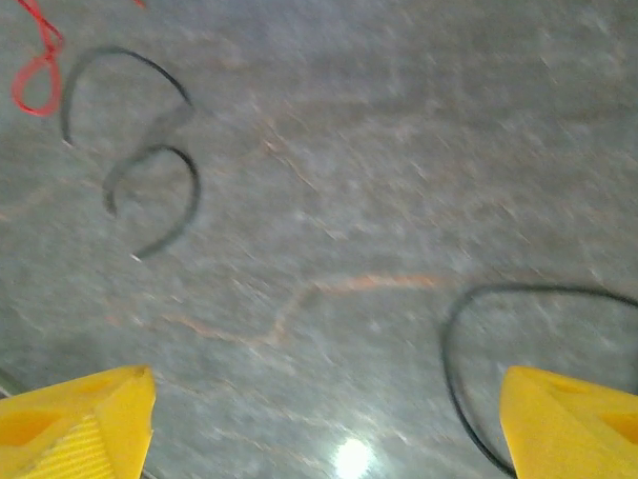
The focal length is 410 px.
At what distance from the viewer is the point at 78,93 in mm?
340

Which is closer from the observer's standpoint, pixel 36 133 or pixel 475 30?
pixel 475 30

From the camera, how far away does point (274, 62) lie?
10.46 inches

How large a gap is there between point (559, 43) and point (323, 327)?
196 millimetres

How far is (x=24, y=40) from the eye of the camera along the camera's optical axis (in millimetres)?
372

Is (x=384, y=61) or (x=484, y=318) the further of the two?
(x=384, y=61)

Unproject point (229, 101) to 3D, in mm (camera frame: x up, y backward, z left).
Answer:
(94, -278, 61)

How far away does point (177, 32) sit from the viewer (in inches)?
11.84

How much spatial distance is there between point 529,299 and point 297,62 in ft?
0.634

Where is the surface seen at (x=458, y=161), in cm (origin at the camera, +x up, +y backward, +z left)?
(4.2, -21.7, -7.5)

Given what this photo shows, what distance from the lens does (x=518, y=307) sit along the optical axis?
0.202 metres

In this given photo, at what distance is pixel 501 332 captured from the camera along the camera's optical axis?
0.672ft

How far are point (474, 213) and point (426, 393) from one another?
9.9 cm

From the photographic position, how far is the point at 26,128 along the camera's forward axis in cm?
36.5

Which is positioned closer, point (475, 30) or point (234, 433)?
point (475, 30)

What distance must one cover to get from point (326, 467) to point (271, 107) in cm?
22.1

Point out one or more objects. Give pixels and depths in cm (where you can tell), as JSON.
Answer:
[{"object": "black wire", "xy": [447, 351]}, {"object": "short black curl", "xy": [194, 187], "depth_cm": 28.6}]

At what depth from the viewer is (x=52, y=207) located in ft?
1.134
